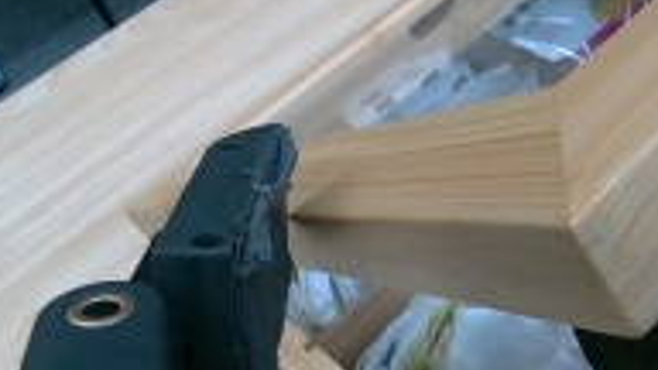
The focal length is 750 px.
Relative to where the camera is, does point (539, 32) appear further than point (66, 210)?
No

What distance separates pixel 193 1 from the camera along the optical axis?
50.1 cm

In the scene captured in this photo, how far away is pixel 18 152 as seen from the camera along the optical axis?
43.3 centimetres

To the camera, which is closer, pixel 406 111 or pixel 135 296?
pixel 135 296

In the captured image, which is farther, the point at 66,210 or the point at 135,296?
the point at 66,210

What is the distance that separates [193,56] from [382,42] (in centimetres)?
19.4

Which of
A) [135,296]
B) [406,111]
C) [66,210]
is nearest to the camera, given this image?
[135,296]

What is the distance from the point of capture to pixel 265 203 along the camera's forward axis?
0.096 m

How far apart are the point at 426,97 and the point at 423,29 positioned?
29mm

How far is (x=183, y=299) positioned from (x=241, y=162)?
27 mm

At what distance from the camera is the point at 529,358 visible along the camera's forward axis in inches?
8.18

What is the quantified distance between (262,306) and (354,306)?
137 millimetres

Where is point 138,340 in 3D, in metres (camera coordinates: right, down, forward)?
(-0.018, 0.015, 0.070)

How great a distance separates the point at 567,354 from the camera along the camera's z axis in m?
0.210

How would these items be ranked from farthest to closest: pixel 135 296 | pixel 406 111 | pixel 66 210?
pixel 66 210 → pixel 406 111 → pixel 135 296

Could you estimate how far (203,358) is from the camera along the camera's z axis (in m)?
0.084

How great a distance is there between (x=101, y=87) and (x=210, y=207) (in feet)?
1.284

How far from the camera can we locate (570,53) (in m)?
0.289

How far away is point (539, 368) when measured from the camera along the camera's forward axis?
0.208 m

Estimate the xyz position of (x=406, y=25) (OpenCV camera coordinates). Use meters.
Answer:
(0.031, -0.064, 0.300)

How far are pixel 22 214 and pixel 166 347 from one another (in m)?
0.359

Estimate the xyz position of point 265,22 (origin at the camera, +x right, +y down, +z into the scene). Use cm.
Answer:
(-3.8, -10.0, 46.6)

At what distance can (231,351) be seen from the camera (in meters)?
0.083
